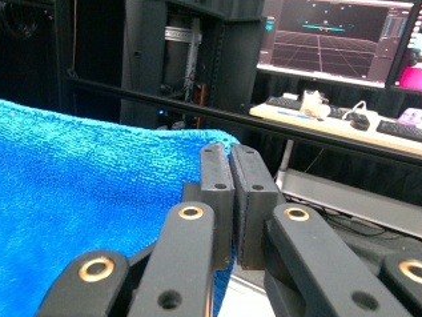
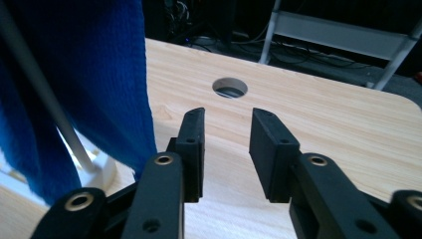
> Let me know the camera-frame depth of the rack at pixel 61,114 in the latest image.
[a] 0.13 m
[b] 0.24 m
[a] 0.13 m
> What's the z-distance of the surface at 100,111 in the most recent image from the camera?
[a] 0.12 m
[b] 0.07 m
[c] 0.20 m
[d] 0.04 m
[a] 0.12 m
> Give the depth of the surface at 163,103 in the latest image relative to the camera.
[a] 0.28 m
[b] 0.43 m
[a] 0.28 m
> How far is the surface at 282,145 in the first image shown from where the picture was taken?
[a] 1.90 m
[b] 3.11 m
[a] 1.90 m
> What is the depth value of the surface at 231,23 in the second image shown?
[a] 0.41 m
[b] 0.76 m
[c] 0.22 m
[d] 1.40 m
[d] 1.40 m
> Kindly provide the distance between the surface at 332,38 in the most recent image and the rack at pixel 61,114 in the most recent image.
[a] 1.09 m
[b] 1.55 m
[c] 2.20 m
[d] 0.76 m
[b] 1.55 m
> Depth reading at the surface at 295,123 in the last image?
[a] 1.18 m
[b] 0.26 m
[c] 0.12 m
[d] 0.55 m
[b] 0.26 m
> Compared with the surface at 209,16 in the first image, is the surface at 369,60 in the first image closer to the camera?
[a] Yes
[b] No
[a] Yes
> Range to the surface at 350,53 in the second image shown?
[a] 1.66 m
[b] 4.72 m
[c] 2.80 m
[a] 1.66 m
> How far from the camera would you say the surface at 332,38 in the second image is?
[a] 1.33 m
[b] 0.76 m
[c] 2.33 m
[a] 1.33 m
